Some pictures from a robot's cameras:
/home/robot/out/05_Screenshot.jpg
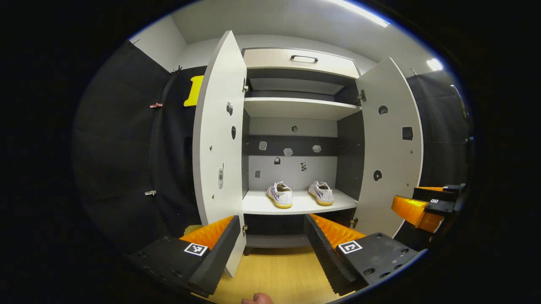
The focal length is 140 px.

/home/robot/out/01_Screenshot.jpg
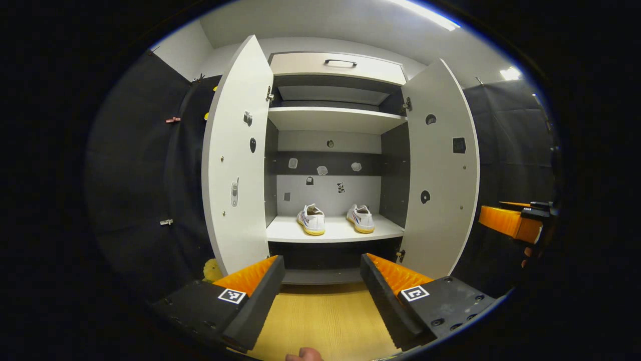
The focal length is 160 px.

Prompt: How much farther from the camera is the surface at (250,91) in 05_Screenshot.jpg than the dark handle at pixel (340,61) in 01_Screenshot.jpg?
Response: 207 mm

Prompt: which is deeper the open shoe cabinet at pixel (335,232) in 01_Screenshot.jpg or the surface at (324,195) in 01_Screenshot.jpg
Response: the surface at (324,195) in 01_Screenshot.jpg

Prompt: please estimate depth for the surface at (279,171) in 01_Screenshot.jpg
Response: 712 mm

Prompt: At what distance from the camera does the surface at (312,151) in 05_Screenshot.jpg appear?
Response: 710 mm

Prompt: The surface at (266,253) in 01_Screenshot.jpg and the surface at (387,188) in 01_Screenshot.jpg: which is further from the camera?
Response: the surface at (387,188) in 01_Screenshot.jpg

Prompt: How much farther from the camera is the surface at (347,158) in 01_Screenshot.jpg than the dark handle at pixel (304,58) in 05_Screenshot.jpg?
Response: 310 mm

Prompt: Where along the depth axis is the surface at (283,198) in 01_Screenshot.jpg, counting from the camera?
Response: 721 mm

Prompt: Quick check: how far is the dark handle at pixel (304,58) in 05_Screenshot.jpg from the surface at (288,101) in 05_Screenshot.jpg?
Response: 252 mm

